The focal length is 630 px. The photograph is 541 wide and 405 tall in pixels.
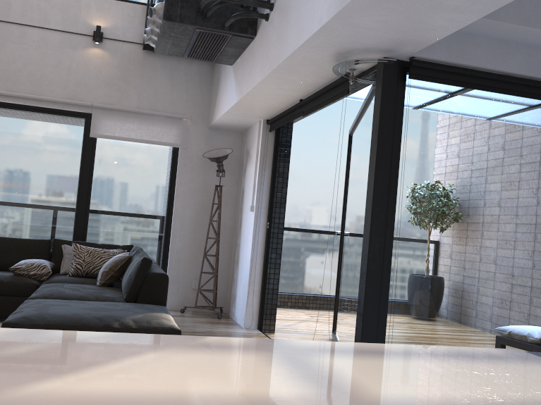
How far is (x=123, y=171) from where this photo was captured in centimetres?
686

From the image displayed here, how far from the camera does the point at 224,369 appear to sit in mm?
1192

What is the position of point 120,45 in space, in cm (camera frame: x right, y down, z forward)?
(-162, -170, 679)

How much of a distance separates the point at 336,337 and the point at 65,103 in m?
3.70

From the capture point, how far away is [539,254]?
395 centimetres

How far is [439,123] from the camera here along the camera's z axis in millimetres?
3793

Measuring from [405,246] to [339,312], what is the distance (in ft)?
6.80

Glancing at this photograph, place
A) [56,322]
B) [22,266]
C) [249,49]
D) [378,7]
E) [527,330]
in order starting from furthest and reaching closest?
1. [22,266]
2. [249,49]
3. [527,330]
4. [56,322]
5. [378,7]

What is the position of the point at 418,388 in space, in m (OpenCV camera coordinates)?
(0.28, 0.35, 1.17)

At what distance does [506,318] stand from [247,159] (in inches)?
138

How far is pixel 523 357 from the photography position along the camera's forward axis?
1.61m

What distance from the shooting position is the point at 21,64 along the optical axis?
6542mm

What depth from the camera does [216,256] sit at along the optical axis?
6666mm

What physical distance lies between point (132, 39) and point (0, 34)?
1.32 metres

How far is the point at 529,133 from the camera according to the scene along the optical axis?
395 cm

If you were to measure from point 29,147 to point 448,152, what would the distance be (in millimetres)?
4596

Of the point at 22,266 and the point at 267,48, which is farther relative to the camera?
the point at 22,266

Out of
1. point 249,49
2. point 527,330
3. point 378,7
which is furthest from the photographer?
point 249,49

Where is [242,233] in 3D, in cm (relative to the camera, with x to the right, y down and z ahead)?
(-30, 33, 658)

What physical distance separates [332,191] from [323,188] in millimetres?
696

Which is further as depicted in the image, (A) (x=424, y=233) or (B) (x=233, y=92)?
(B) (x=233, y=92)

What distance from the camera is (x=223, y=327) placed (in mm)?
6005

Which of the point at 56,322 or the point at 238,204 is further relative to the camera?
the point at 238,204
